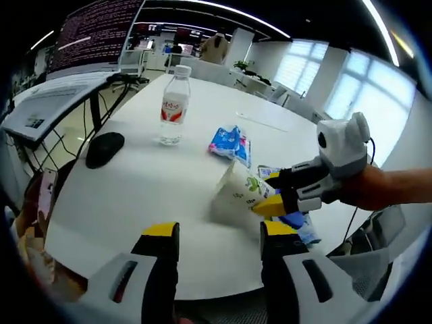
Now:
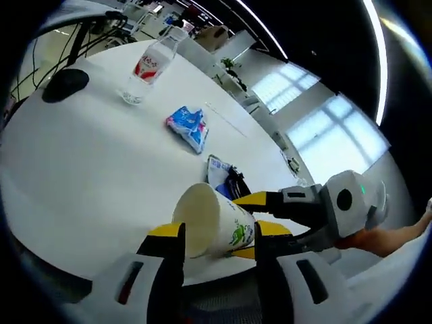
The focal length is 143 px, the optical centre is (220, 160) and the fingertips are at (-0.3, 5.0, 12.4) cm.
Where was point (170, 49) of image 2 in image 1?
[183, 86]
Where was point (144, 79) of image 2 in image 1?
[174, 121]
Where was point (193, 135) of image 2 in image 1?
[237, 153]
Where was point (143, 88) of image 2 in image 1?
[176, 129]
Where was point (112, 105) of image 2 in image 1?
[153, 152]
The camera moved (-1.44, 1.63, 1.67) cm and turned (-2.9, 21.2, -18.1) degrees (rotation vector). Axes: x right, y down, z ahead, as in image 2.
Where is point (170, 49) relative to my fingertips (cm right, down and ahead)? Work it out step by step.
Same point in image 1: (183, 86)
Lens distortion: too large to triangulate
Depth by eye: about 17.7 cm
Right of the camera: about -8.5 cm
Down from the camera: about -18.9 cm
Offset = (right, down, depth) - fingertips = (-8.5, -18.9, 17.7) - (-0.3, 5.0, 12.4) = (-8.2, -23.9, 5.3) cm
If I closed now, would that point be between the fingertips? no
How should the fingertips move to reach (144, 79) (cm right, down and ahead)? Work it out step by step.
Same point in image 1: (174, 121)
Lens distortion: too large to triangulate
Depth by eye: about 19.9 cm
Right of the camera: about -13.5 cm
Down from the camera: about -14.4 cm
Offset = (right, down, depth) - fingertips = (-13.5, -14.4, 19.9) - (-0.3, 5.0, 12.4) = (-13.2, -19.4, 7.5) cm
If I closed now, would that point be between the fingertips? no
